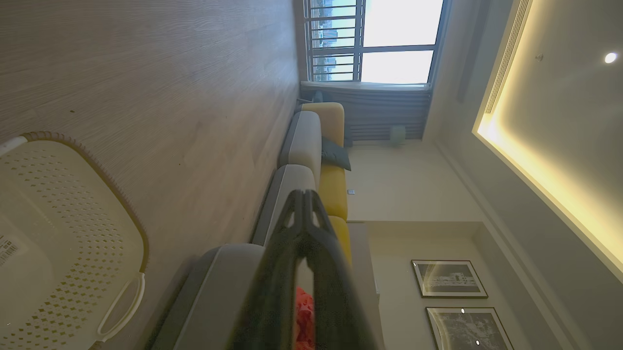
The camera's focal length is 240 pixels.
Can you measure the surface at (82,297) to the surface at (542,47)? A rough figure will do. Between the surface at (82,297) and the surface at (542,47), the distance is 4.2 m.
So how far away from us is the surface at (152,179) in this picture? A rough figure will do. From the viewpoint of this photo, the surface at (152,179) is 0.7 m away.
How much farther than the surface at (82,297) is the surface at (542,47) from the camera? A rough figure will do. The distance from the camera to the surface at (542,47) exceeds that to the surface at (82,297) by 2.2 m.
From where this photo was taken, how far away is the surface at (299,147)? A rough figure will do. In this image, the depth of the surface at (299,147) is roughly 2.3 m.
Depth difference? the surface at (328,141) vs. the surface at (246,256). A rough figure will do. The difference in camera distance, the surface at (328,141) minus the surface at (246,256), is 2.6 m.
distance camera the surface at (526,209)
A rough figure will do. Measured from the camera, the surface at (526,209) is 2.7 m away.
